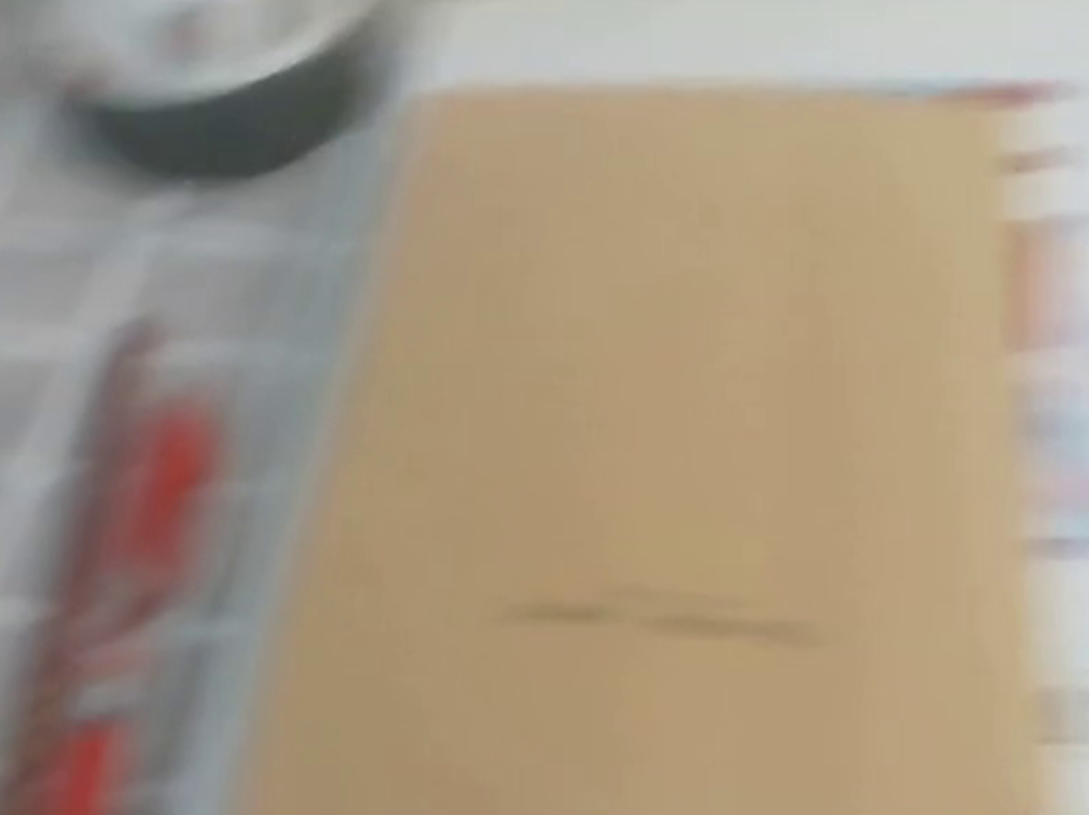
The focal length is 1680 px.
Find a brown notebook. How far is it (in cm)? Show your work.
Pixel: (657, 601)
Endpoints: (328, 464), (1019, 505)
Size in pixels = √((1019 − 328)² + (505 − 464)²) = 692 px
Actual size ≈ 13.7 cm
Distance from the camera = focal length × actual size / size in pixels = 1680 × 13.7 / 692 = 33.3 cm
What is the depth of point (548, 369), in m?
0.354
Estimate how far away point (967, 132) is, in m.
0.403
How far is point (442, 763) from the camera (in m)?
0.295
